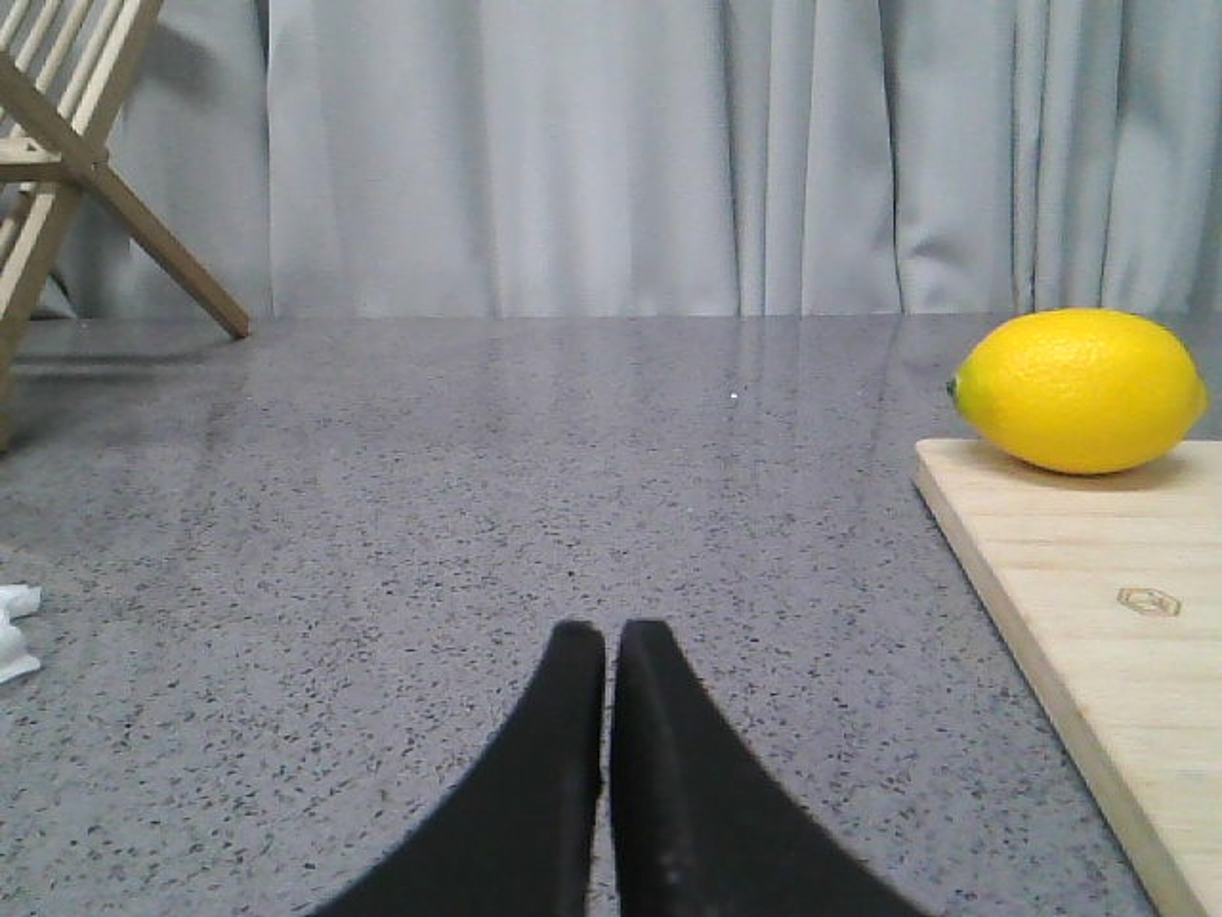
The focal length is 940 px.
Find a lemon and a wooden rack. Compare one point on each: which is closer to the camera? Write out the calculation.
Lemon: pixel (1083, 392), depth ≈ 34.4 cm
Wooden rack: pixel (77, 134), depth ≈ 50.2 cm
Depths: 34.4 < 50.2
Closer: lemon
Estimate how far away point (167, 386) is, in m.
0.58
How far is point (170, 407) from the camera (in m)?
0.55
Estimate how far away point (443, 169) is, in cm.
70.5
